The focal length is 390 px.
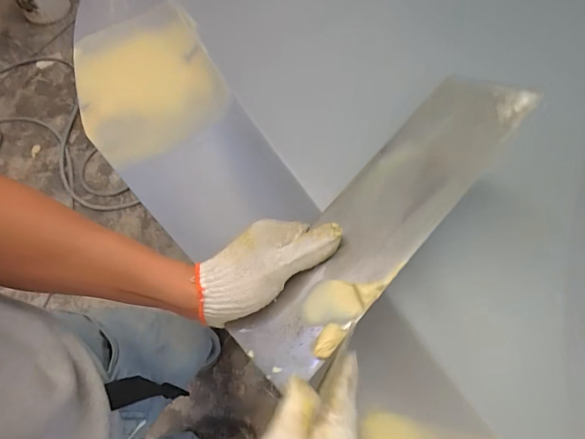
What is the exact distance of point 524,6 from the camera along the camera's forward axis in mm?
637

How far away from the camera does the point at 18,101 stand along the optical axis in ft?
5.679

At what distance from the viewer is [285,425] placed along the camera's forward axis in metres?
0.247

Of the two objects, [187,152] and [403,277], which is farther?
[187,152]

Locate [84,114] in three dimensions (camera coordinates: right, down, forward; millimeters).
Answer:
(-310, -157, 580)

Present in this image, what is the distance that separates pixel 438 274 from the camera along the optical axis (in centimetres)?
46.1

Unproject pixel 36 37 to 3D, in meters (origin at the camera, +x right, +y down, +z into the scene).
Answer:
(-1.215, -0.866, 1.847)

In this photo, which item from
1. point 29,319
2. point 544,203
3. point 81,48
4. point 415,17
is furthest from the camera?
point 415,17

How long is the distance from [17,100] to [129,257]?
185.2 centimetres

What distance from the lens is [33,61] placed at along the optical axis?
5.814 ft

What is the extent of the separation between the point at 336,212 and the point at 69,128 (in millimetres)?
1683

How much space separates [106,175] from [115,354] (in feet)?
3.943

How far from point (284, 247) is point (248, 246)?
0.031 metres

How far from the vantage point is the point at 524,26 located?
0.668 m

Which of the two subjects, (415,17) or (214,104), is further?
(415,17)

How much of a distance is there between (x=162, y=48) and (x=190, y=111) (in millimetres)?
140

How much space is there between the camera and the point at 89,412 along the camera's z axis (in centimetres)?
37.2

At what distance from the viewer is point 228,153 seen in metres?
0.530

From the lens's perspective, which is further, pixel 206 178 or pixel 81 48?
pixel 81 48

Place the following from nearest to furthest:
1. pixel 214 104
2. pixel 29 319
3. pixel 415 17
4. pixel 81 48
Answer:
1. pixel 29 319
2. pixel 214 104
3. pixel 81 48
4. pixel 415 17

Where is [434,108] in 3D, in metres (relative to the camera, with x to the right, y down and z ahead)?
(0.141, -0.110, 0.387)

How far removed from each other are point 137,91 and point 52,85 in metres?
1.476

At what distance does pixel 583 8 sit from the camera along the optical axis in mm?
596
